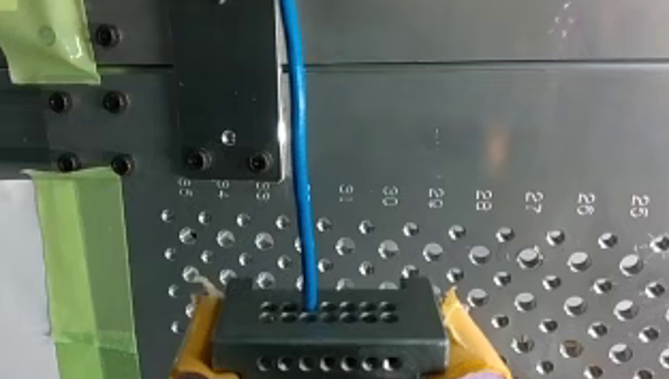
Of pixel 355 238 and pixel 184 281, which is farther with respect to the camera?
pixel 184 281

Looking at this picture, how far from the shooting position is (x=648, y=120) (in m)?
0.255

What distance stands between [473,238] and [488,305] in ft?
0.103

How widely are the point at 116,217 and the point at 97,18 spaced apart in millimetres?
95

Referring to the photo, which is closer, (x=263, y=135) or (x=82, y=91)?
(x=263, y=135)

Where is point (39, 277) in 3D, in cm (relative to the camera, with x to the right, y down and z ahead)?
(-15.9, 4.7, 34.2)

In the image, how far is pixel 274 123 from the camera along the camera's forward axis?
28.7 cm

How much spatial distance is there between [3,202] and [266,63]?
16.7cm

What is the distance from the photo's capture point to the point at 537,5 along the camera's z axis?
0.255 m

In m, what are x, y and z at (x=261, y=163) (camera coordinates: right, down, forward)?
(-0.033, -0.012, 0.290)

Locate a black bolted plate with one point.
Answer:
(227,63)

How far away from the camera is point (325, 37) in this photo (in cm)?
27.7

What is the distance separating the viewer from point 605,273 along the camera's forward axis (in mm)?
271

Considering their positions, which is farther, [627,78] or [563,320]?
[563,320]

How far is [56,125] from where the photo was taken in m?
0.317

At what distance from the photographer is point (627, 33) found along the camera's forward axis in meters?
0.250

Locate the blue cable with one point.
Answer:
[296, 146]

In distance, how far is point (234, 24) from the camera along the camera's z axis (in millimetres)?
281

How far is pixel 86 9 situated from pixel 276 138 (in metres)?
0.107
